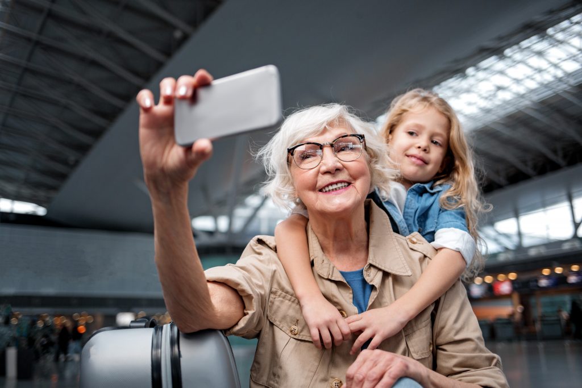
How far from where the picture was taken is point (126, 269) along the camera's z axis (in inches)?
1503

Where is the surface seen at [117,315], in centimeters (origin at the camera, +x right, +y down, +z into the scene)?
(-1344, 937, 3722)

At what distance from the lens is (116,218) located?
116 ft

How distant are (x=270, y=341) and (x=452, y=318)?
26.8 inches

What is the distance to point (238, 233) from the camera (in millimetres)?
31141

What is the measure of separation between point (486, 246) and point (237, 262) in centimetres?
140

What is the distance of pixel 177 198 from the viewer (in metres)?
1.14

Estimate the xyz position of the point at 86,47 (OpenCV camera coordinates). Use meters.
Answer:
(-7.33, -5.25, 17.20)

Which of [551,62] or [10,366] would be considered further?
[551,62]

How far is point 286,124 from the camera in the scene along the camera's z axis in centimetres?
190

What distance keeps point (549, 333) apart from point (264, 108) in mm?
25940

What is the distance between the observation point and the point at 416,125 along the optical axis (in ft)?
8.85

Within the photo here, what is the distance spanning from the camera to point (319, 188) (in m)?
1.77

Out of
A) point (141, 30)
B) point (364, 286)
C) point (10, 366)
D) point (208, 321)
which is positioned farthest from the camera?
point (141, 30)

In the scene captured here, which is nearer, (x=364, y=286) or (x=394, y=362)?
(x=394, y=362)

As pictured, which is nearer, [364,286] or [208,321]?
[208,321]

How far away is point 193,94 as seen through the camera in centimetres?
97

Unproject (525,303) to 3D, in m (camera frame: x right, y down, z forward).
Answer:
(15.85, 7.38, 32.50)

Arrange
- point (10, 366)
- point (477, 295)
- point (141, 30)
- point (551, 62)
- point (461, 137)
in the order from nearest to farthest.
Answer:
point (461, 137), point (10, 366), point (141, 30), point (551, 62), point (477, 295)

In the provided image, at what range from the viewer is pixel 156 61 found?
18.0 metres

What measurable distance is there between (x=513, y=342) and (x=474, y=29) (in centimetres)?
1652

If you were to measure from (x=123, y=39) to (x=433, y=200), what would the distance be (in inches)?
681

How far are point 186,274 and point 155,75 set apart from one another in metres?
16.6
